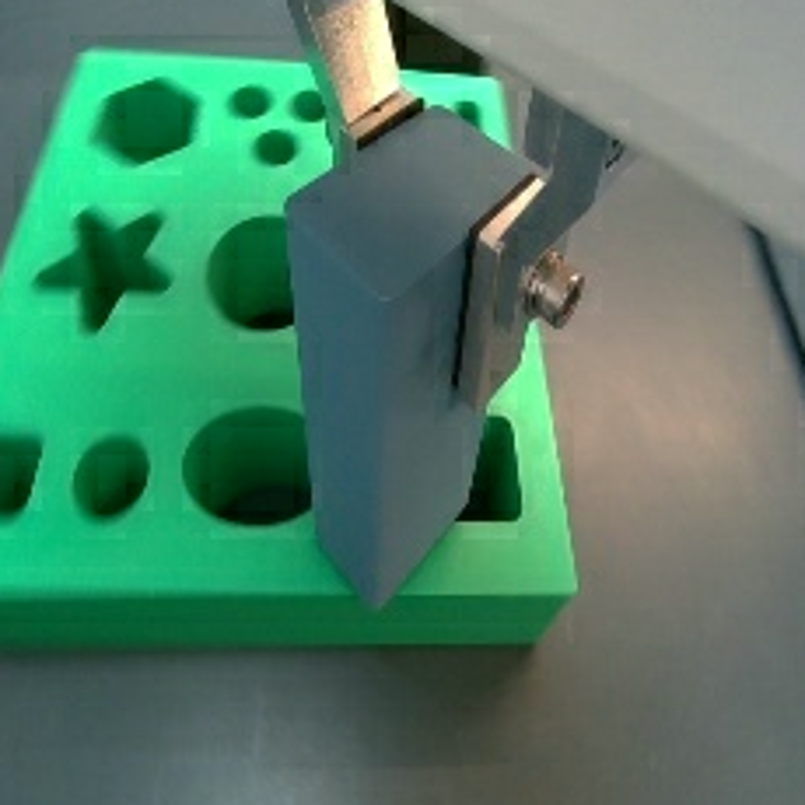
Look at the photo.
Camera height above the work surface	230 mm.
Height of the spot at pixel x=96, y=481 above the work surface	37 mm.
